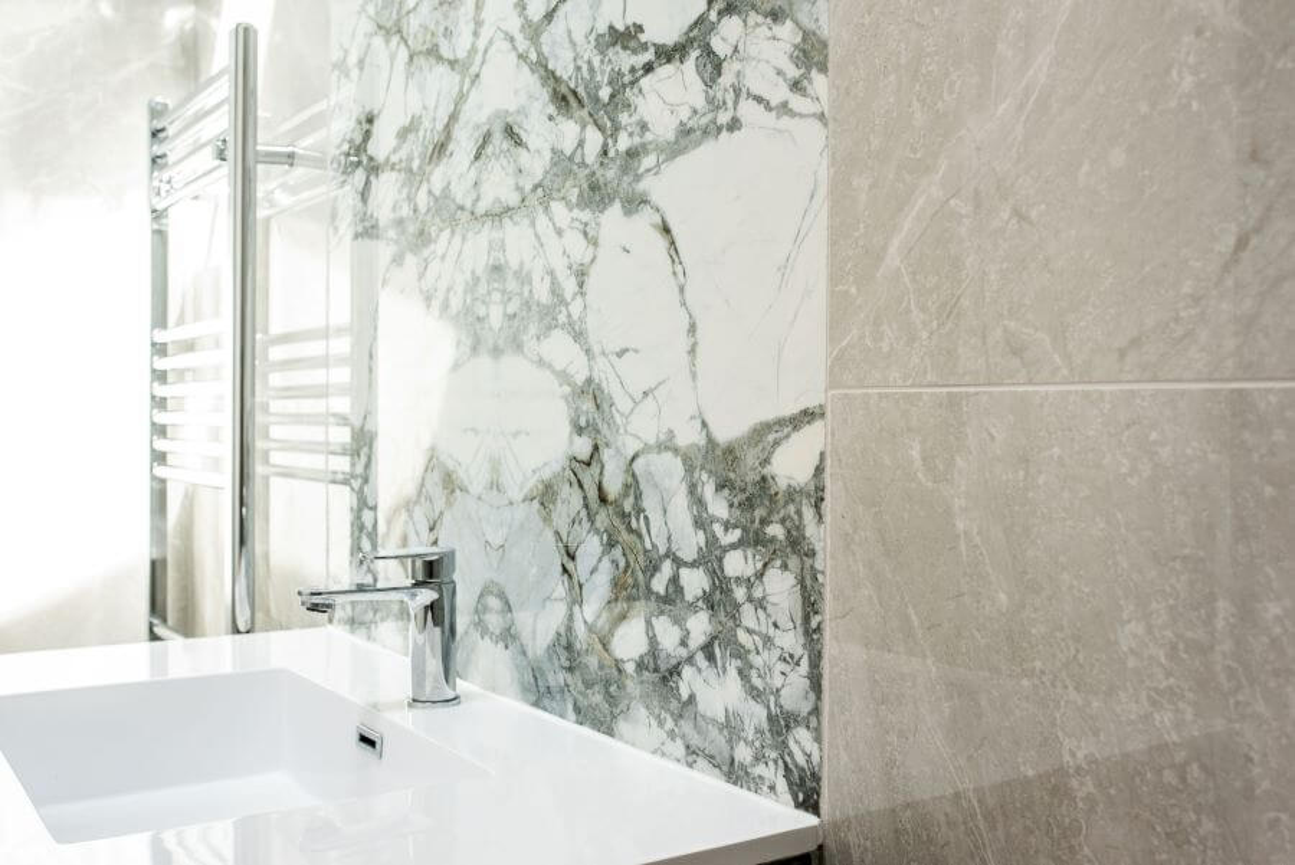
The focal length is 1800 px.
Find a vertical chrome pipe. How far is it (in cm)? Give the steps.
Location: (242, 314)
Opposite edges: (242, 25), (242, 629)
Size in pixels = 629 - 25 = 604 px
Physical size ≈ 76.7 cm
Distance from the camera = focal length · physical size / size in pixels = 1800 · 76.7 / 604 = 228.6 cm
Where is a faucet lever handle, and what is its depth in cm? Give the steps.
Location: (420, 562)
Opposite edges: (364, 553), (453, 567)
Size in pixels = √((453 - 364)² + (567 - 553)²) = 90 px
Physical size ≈ 8.9 cm
Distance from the camera = focal length · physical size / size in pixels = 1800 · 8.9 / 90 = 178.0 cm
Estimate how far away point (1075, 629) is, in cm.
131.3
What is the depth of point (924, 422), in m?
1.39
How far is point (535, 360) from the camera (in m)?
1.76
